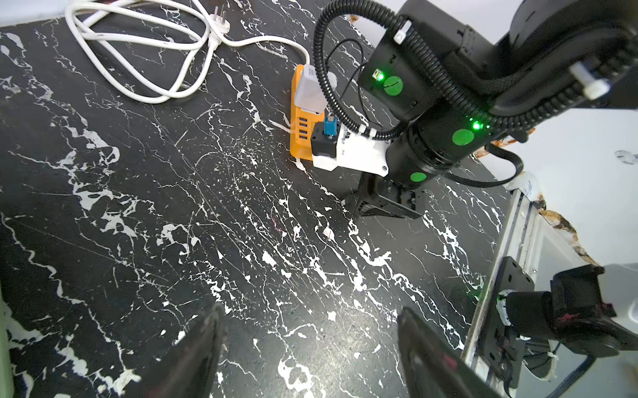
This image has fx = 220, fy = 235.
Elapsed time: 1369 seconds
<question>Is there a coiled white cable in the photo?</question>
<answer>Yes, a white cable lies coiled on the surface.</answer>
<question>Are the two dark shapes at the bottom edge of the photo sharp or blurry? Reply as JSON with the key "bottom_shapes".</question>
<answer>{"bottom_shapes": "blurry"}</answer>
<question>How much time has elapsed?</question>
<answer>1369 seconds</answer>
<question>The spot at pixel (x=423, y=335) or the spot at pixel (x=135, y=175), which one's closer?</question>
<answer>the spot at pixel (x=423, y=335)</answer>
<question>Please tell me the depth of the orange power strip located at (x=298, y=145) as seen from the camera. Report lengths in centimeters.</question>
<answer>approx. 32.5 centimeters</answer>
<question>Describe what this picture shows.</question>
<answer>A black robot arm with green lights reaches over a dark, white-veined tabletop beside an orange object and a looped white cord.</answer>
